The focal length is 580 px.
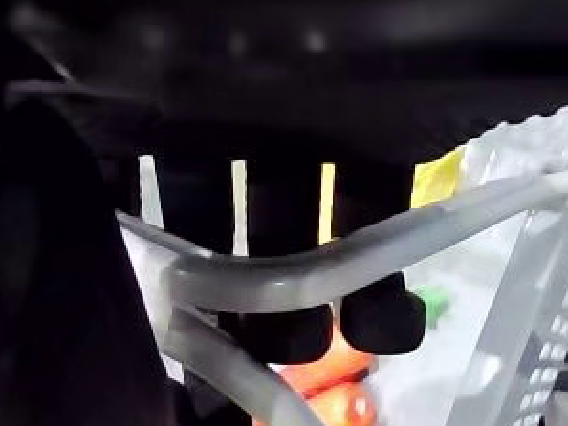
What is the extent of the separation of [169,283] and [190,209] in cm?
2.0

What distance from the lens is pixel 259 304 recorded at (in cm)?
10.0

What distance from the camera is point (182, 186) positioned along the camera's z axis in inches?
4.46

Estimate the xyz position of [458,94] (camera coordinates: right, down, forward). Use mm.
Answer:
(18, -12, 61)

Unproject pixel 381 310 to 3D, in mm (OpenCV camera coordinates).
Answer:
(23, 23, 133)

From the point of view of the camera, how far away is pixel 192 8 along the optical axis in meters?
0.047

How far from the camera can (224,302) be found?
98 millimetres

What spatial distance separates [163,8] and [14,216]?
0.021m

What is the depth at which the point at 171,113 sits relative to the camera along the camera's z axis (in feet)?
0.197

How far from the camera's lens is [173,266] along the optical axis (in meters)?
0.098

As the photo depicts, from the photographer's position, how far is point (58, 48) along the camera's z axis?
50 millimetres

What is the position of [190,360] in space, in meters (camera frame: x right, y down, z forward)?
(-0.017, 0.027, 0.106)

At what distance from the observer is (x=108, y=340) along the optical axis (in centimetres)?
6.1

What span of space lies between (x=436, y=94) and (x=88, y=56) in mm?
34

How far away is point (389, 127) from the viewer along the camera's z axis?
0.068m
